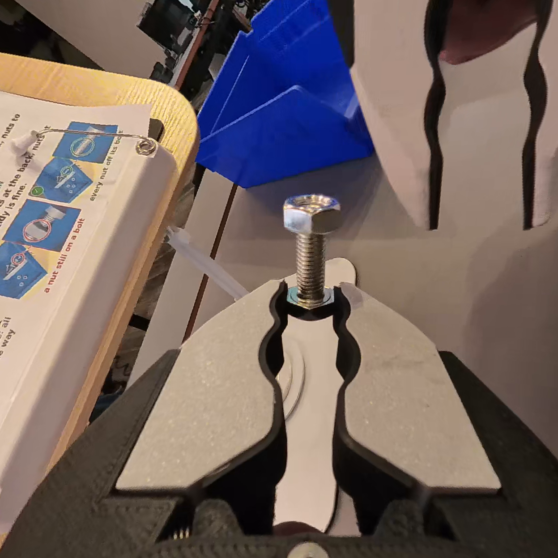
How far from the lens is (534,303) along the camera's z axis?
0.609 ft

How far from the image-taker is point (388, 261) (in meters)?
0.284

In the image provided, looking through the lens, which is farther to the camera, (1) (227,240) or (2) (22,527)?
(1) (227,240)

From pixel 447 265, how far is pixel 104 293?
0.695 feet

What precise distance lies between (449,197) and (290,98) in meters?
0.158

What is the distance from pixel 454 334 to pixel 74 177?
25.7 cm

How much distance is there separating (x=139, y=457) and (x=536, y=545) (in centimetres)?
6.8

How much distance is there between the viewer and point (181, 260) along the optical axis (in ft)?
2.191

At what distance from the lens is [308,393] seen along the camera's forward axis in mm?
280

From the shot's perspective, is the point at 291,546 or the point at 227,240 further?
the point at 227,240

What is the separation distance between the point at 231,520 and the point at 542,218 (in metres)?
0.108

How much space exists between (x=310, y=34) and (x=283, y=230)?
27.8 centimetres

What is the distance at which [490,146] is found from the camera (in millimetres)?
260

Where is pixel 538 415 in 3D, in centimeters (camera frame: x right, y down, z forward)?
(12.8, 6.7, 16.0)

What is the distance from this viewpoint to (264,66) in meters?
0.597

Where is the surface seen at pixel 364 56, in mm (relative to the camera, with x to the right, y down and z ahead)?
(26, -64, 112)

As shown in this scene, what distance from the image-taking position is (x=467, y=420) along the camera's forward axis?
0.224 ft

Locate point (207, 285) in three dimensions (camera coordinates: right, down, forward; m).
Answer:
(-0.100, 0.013, 0.533)

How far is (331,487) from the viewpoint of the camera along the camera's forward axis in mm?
225

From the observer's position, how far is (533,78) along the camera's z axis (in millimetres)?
97
